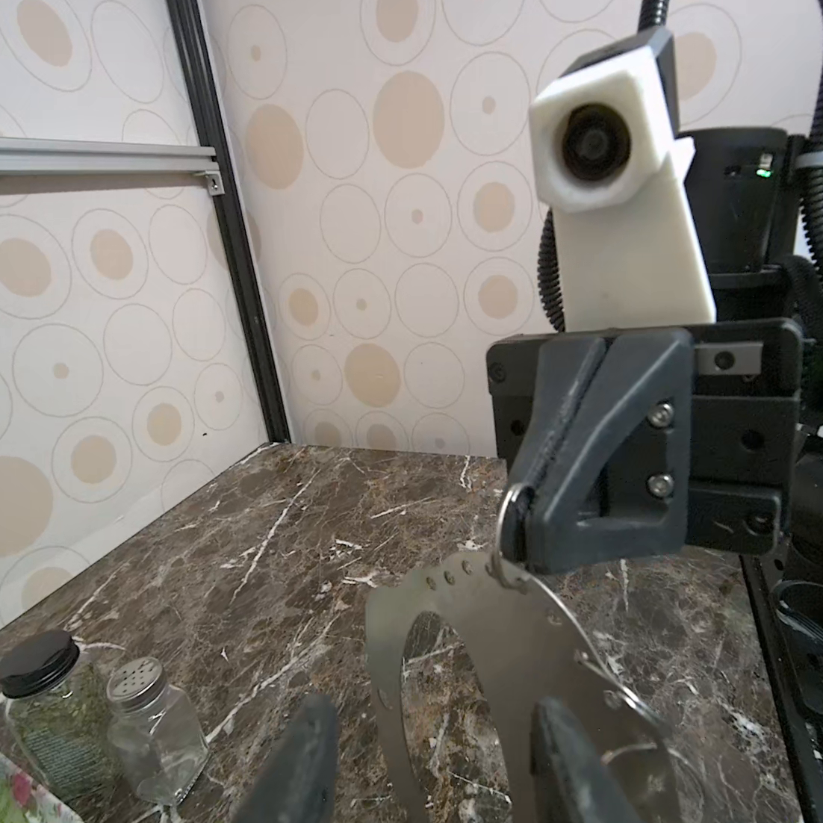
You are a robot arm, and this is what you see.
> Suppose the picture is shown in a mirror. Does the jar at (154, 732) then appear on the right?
yes
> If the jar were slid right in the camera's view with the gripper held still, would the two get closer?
yes
